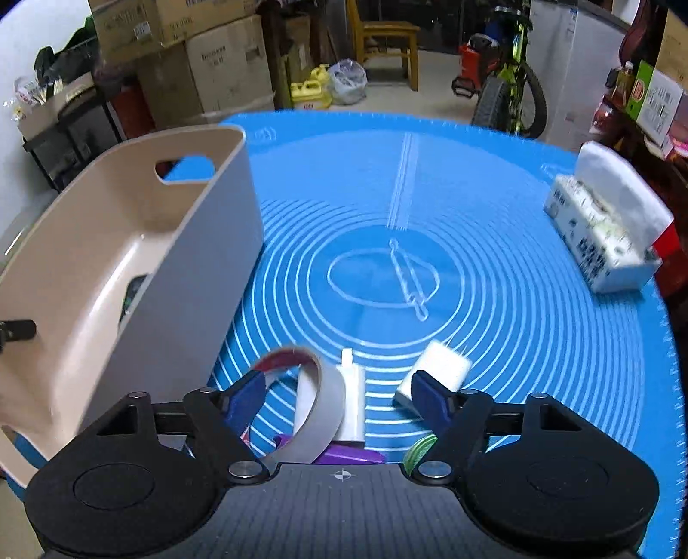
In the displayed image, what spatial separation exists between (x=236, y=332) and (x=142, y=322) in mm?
118

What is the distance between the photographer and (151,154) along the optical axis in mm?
256

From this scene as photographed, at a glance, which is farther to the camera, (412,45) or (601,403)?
(412,45)

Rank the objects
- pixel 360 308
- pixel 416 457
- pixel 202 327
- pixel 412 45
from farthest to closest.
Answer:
pixel 412 45, pixel 360 308, pixel 202 327, pixel 416 457

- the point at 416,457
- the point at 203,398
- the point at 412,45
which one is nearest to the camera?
the point at 203,398

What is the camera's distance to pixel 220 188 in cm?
18.5

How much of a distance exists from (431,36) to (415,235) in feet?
9.961

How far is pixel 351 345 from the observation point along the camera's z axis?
0.238 metres

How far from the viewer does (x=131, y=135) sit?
769 mm

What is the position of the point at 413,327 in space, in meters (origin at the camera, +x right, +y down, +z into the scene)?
(0.054, 0.019, 0.243)

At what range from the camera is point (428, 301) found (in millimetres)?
255

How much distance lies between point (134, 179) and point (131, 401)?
302mm

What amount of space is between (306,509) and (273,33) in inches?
51.32

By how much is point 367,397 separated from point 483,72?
165.0 centimetres

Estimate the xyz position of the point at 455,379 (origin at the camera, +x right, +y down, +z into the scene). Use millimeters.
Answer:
(73, 50, 195)

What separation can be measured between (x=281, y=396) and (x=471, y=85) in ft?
3.294

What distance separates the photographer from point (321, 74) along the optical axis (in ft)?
4.252

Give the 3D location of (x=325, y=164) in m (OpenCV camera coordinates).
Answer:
(-0.021, -0.171, 0.375)

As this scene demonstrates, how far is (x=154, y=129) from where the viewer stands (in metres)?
0.837

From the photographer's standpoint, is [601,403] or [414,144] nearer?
[601,403]

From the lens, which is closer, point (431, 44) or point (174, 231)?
point (174, 231)

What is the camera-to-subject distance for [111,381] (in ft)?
0.379

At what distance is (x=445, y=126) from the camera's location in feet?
1.405
